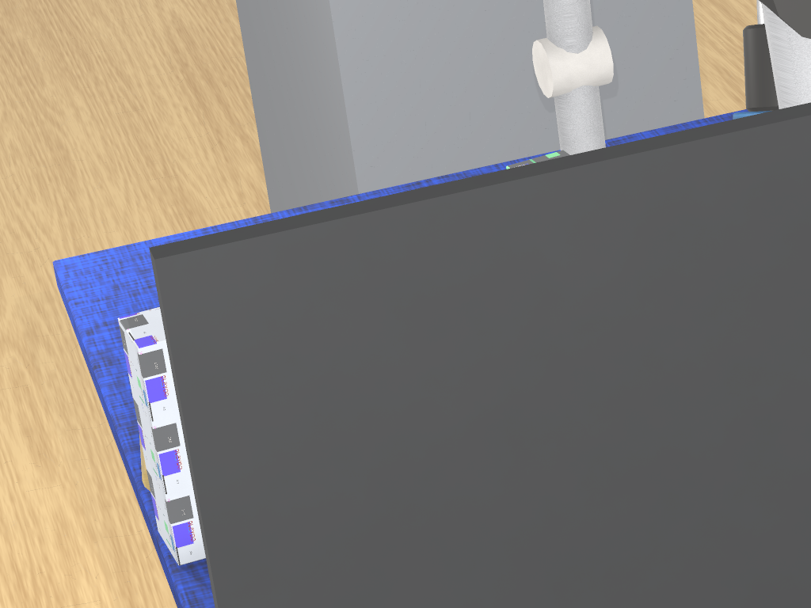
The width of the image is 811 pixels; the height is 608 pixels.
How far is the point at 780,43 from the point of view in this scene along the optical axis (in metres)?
2.210

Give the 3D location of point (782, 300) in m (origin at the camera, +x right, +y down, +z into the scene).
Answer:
(0.242, -0.002, 2.069)

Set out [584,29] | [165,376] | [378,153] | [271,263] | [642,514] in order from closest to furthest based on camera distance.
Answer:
[271,263] < [642,514] < [165,376] < [584,29] < [378,153]

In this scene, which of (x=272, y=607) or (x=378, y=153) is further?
(x=378, y=153)

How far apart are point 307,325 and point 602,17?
194.3 centimetres

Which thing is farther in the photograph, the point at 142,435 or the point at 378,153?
the point at 378,153

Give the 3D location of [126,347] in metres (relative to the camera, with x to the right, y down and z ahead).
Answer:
(-0.218, 0.034, 2.512)

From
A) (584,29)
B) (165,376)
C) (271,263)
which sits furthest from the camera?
(584,29)

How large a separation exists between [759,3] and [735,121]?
523 mm

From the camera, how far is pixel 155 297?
3020mm

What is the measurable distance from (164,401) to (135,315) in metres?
0.078

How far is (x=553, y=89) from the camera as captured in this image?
296.4 centimetres

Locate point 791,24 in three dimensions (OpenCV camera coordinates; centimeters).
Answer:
(25.9, -18.8, 215.7)

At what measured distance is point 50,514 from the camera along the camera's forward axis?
4.552 meters

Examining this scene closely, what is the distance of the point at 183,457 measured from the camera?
8.217ft

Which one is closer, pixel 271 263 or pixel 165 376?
pixel 271 263

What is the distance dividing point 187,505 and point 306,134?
173.5 centimetres

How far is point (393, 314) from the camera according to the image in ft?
6.586

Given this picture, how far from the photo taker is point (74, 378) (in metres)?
4.956

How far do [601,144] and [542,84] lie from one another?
0.080 m

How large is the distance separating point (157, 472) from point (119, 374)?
366mm

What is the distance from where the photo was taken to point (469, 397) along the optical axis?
2.042m

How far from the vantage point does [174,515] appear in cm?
252.1
